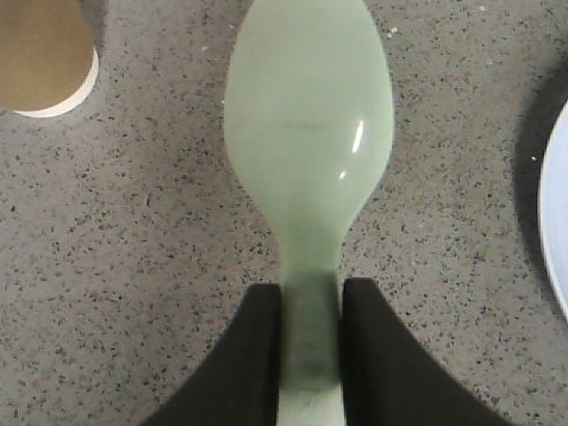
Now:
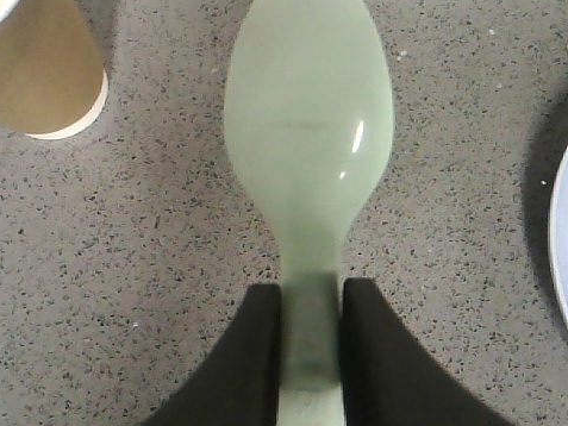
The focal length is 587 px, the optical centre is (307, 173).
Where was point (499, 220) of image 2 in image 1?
[489, 196]
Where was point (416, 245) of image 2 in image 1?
[406, 221]
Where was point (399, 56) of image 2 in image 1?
[390, 33]
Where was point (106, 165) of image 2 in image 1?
[97, 143]
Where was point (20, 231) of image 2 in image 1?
[13, 208]
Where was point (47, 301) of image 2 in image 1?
[39, 278]
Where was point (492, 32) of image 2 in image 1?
[482, 9]
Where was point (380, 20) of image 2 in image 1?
out of view
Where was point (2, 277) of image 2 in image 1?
out of view
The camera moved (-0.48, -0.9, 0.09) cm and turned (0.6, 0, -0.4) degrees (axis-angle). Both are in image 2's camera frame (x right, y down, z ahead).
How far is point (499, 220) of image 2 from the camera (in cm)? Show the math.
Match in image 1: (489, 196)
Lens distortion: small
Corrected for the turn = (489, 196) rotated by (-0.6, 0, 0.4) degrees = (489, 203)
Disparity in y = 203 − 220 = -17 px
Pixels from centre = 203 − 173 = 30 px
Depth = (focal length × move down − pixels from centre × move ahead) ÷ disparity = (587 × (-0.9) − 30 × 0.09) ÷ (-17) = (-528.3 − 2.7) ÷ (-17) = -531 ÷ (-17) = 31.2 cm
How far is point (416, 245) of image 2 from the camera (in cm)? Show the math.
Match in image 1: (406, 221)
Lens distortion: small
Corrected for the turn = (406, 221) rotated by (-0.6, 0, 0.4) degrees = (406, 228)
Disparity in y = 228 − 245 = -17 px
Pixels from centre = 228 − 173 = 55 px
Depth = (focal length × move down − pixels from centre × move ahead) ÷ disparity = (587 × (-0.9) − 55 × 0.09) ÷ (-17) = (-528.3 − 4.95) ÷ (-17) = -533.25 ÷ (-17) = 31.4 cm
